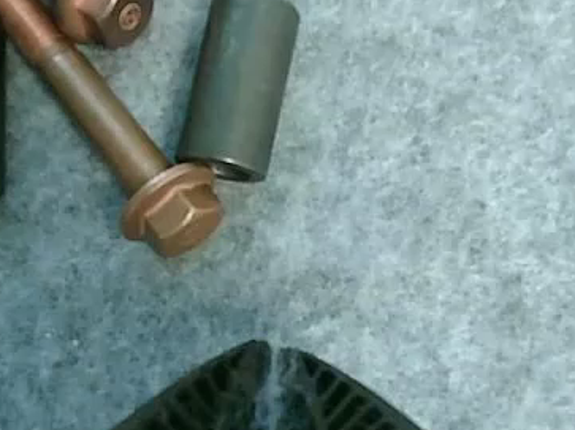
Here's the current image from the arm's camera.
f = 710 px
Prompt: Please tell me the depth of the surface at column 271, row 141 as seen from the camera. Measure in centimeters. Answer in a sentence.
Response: From where the picture was taken, the surface at column 271, row 141 is about 13.7 cm away.

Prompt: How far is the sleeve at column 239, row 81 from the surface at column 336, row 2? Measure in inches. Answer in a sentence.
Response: The Euclidean distance from the sleeve at column 239, row 81 to the surface at column 336, row 2 measures 1.2 in.

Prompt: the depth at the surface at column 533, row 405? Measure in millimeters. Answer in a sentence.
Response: In this image, the depth of the surface at column 533, row 405 is roughly 130 mm.

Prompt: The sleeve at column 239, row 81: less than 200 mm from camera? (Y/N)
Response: Y

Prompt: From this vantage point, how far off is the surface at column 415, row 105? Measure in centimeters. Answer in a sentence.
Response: Measured from the camera, the surface at column 415, row 105 is 14.2 cm away.

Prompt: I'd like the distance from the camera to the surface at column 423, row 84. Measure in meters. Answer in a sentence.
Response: The surface at column 423, row 84 appears at a camera distance of 0.143 m.

